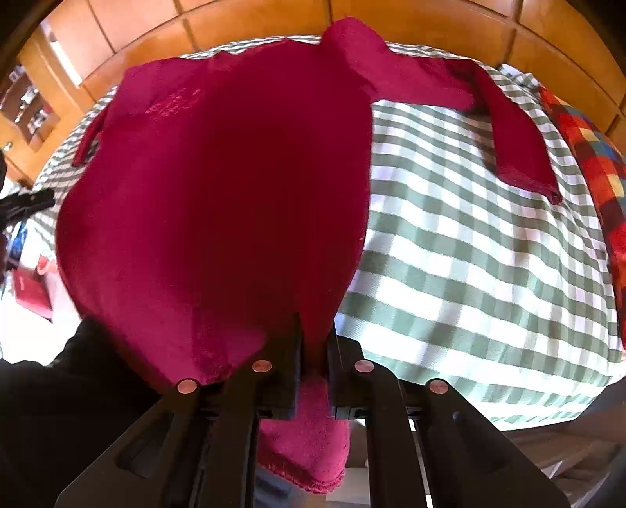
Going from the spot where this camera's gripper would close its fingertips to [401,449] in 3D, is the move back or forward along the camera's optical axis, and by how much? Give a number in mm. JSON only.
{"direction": "back", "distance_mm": 89}

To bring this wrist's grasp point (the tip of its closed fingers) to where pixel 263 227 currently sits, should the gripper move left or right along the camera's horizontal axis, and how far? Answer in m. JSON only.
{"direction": "left", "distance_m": 0.032}

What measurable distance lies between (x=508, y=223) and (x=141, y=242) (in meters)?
0.28

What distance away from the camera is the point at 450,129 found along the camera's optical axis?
19.0 cm

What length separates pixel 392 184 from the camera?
16.1cm

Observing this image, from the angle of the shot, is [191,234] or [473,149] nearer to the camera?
[191,234]

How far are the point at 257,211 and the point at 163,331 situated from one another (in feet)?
0.34

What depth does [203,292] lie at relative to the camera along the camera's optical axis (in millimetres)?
139

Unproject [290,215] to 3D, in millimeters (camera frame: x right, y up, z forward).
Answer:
(-14, 30, 150)

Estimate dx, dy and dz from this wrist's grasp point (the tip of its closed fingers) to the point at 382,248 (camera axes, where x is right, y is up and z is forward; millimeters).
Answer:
(41, 45, 15)

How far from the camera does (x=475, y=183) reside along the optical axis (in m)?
0.16

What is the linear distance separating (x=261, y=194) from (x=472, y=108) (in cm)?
27.4

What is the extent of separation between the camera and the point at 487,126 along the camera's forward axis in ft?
0.63

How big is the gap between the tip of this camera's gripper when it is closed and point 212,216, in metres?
0.10

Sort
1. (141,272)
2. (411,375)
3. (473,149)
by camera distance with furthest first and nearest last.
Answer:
(473,149) > (141,272) > (411,375)

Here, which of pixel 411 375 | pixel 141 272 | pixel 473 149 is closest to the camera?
pixel 411 375

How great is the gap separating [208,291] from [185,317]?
0.02 m

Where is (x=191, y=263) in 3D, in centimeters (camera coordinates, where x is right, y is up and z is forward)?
(-8.0, 0.0, 14.4)

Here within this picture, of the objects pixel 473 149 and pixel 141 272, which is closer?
pixel 141 272

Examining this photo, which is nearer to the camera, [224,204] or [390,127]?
[224,204]

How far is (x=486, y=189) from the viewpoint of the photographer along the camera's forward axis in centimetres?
16.0

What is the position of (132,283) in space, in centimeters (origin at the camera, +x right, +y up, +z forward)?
(-13.0, -1.5, 13.8)

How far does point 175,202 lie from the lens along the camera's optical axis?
15.3cm

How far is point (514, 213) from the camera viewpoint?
0.493 ft

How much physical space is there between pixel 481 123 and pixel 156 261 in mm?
346

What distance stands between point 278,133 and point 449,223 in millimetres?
146

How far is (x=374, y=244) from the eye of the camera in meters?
0.15
